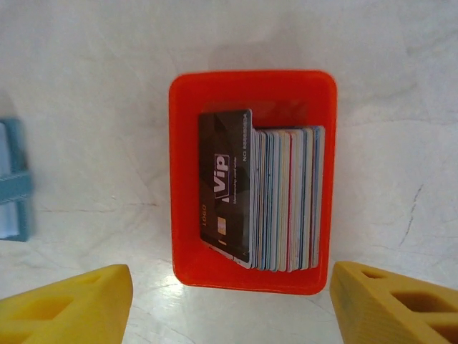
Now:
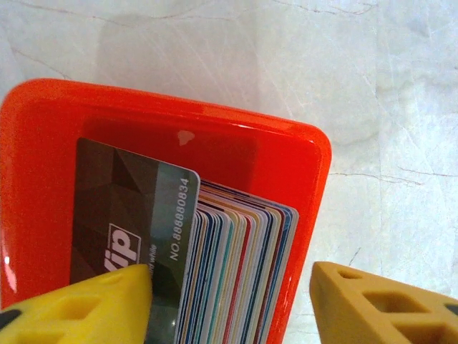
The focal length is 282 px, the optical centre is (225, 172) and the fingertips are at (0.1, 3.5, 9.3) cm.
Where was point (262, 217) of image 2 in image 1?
[300, 132]
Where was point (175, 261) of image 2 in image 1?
[245, 161]
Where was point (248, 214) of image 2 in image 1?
[291, 131]
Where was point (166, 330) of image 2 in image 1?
[245, 207]
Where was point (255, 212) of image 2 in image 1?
[295, 130]
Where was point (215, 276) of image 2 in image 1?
[275, 171]
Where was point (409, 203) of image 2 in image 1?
out of view
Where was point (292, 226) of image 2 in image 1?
[321, 136]
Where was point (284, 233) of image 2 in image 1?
[316, 142]
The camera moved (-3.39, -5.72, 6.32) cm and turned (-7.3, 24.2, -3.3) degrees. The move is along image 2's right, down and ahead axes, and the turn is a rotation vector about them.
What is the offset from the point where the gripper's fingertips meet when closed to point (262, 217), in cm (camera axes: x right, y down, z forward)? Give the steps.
Match in image 1: (300, 132)
Lens distortion: small
With the camera's turn undone = (300, 132) rotated by (7.3, -24.2, 3.3) degrees = (182, 96)
Disparity in y = 96 - 217 = -121 px
Pixels from centre = 96 - 172 = -76 px
Depth = (focal length · move down - pixels from centre · move ahead) / disparity = (282 · (-5.72) - (-76) · 6.32) / (-121) = (-1613.04 - (-480.32)) / (-121) = -1132.72 / (-121) = 9.4 cm
Right of the camera = (x - centre x) · depth / focal length = (262 - 225) · 9.4 / 282 = 1.2 cm
Down from the camera = (y - centre y) · depth / focal length = (217 - 172) · 9.4 / 282 = 1.5 cm
From the fingertips = (right, down, depth) - fingertips = (1.2, 1.5, 9.4) - (0.1, 3.5, 9.3) = (1.1, -2.0, 0.1) cm
Is that point where the fingertips would close? maybe
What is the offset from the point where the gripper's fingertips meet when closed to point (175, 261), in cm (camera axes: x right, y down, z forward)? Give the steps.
Match in image 1: (245, 161)
Lens distortion: small
With the camera's turn undone = (245, 161) rotated by (7.3, -24.2, 3.3) degrees = (123, 120)
Disparity in y = 120 - 261 = -141 px
Pixels from centre = 120 - 172 = -52 px
Depth = (focal length · move down - pixels from centre · move ahead) / disparity = (282 · (-5.72) - (-52) · 6.32) / (-141) = (-1613.04 - (-328.64)) / (-141) = -1284.4 / (-141) = 9.1 cm
Right of the camera = (x - centre x) · depth / focal length = (175 - 225) · 9.1 / 282 = -1.6 cm
Down from the camera = (y - centre y) · depth / focal length = (261 - 172) · 9.1 / 282 = 2.9 cm
From the fingertips = (right, down, depth) - fingertips = (-1.6, 2.9, 9.1) - (0.1, 3.5, 9.3) = (-1.7, -0.6, -0.2) cm
Is that point where the fingertips would close? yes
